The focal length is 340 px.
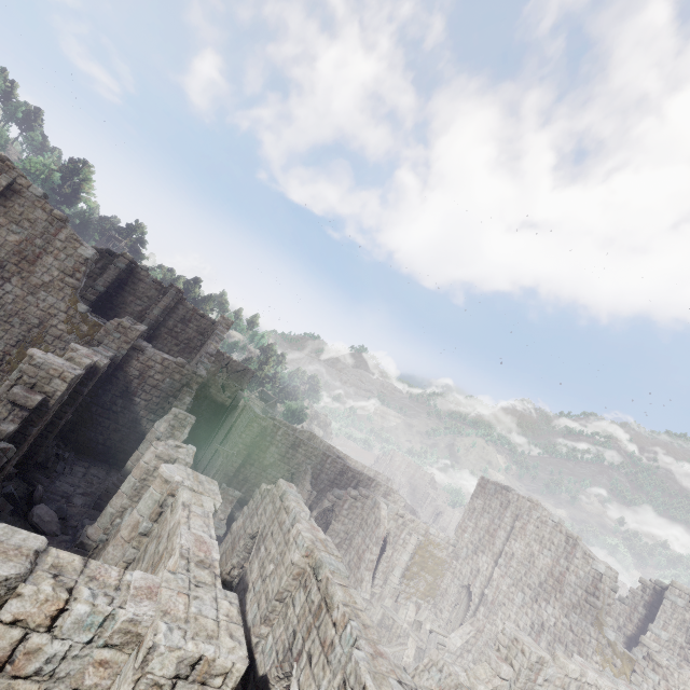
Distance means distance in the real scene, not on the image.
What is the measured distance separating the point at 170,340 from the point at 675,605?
139 feet

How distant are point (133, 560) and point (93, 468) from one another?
1490cm

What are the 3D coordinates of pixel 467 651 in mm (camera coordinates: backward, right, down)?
(-23328, 8274, 20740)

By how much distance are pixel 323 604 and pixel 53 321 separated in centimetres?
2104

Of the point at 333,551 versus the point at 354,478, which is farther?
the point at 354,478

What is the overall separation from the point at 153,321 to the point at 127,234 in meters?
49.2

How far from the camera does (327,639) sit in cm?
754

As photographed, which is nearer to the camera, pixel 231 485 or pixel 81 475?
pixel 81 475

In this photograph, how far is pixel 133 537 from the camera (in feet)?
26.9

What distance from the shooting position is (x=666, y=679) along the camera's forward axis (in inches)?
637

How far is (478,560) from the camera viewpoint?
27.4 meters

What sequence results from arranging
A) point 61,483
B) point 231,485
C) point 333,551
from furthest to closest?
point 231,485 → point 61,483 → point 333,551

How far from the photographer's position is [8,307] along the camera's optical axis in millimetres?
18766

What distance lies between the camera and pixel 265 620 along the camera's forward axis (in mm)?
9469

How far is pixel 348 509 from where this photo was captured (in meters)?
25.8

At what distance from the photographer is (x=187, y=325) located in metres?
31.0

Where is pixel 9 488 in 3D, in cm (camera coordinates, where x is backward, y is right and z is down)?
(-1282, -1248, 535)

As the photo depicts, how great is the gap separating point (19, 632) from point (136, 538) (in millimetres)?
4675

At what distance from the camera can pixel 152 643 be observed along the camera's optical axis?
391cm

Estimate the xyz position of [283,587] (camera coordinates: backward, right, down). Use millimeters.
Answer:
(-9648, -1734, 6769)

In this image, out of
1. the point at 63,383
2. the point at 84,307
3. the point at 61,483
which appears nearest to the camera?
the point at 63,383

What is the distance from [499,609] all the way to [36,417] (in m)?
29.3

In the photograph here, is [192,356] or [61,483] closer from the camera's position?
[61,483]
